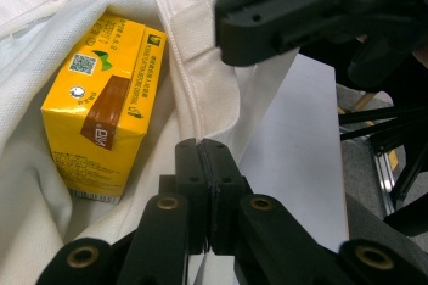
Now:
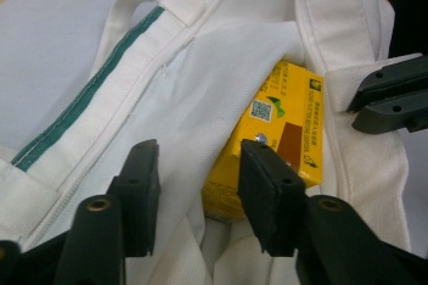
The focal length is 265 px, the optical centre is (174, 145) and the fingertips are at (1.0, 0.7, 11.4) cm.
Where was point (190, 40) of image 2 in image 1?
[53, 13]
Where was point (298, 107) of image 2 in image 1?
[129, 61]
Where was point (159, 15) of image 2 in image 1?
out of view
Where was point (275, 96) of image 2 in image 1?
[102, 50]
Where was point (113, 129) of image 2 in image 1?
out of view
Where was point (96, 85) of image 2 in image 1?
out of view
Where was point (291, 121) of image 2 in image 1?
[118, 73]
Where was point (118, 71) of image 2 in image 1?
out of view
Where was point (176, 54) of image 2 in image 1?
[33, 26]
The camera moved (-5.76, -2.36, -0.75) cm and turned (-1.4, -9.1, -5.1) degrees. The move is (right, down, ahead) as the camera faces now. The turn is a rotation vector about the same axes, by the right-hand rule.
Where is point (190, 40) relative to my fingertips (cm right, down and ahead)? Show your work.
In image 1: (53, 13)
Lens distortion: small
With the camera's turn undone = (53, 13) rotated by (1.4, 9.1, 5.1) degrees = (111, 4)
Shift in x = 111 - 190 = -79 px
Pixels from centre = 111 - 174 = -63 px
Depth = (focal length × move right - pixels from centre × move ahead) / shift = (265 × (-5.76) - (-63) × (-0.75)) / (-79) = (-1526.4 - 47.25) / (-79) = -1573.65 / (-79) = 19.9 cm
Right of the camera = (x - centre x) × depth / focal length = (190 - 174) × 19.9 / 265 = 1.2 cm
Down from the camera = (y - centre y) × depth / focal length = (40 - 145) × 19.9 / 265 = -7.9 cm
Offset = (right, down, depth) - fingertips = (1.2, -7.9, 19.9) - (1.0, 0.7, 11.4) = (0.2, -8.6, 8.5) cm
Between the fingers? no
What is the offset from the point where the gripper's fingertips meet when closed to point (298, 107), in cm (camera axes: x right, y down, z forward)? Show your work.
In image 1: (129, 61)
Lens distortion: small
With the camera's turn undone = (129, 61) rotated by (1.4, 9.1, 5.1) degrees = (179, 53)
Shift in x = 179 - 298 = -119 px
Pixels from centre = 179 - 174 = 5 px
Depth = (focal length × move right - pixels from centre × move ahead) / shift = (265 × (-5.76) - 5 × (-0.75)) / (-119) = (-1526.4 - (-3.75)) / (-119) = -1522.65 / (-119) = 12.8 cm
Right of the camera = (x - centre x) × depth / focal length = (298 - 174) × 12.8 / 265 = 6.0 cm
Down from the camera = (y - centre y) × depth / focal length = (107 - 145) × 12.8 / 265 = -1.8 cm
Offset = (right, down, depth) - fingertips = (6.0, -1.8, 12.8) - (1.0, 0.7, 11.4) = (5.0, -2.5, 1.4) cm
Between the fingers? no
